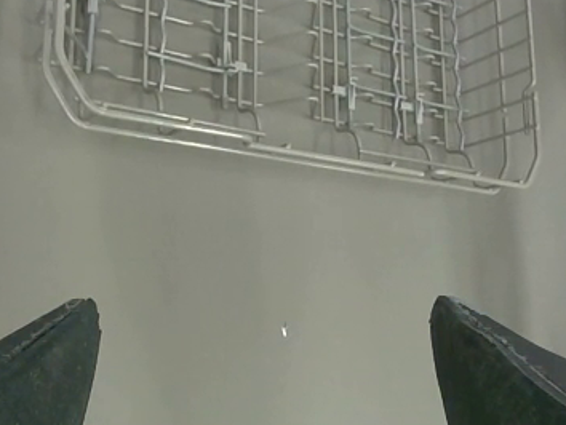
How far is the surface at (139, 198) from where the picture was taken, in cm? Looks like 47.7 cm.
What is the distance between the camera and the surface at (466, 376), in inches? Around 4.9 in.
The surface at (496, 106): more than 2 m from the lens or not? no
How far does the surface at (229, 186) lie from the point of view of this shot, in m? It's 0.521 m away.
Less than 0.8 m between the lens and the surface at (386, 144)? yes
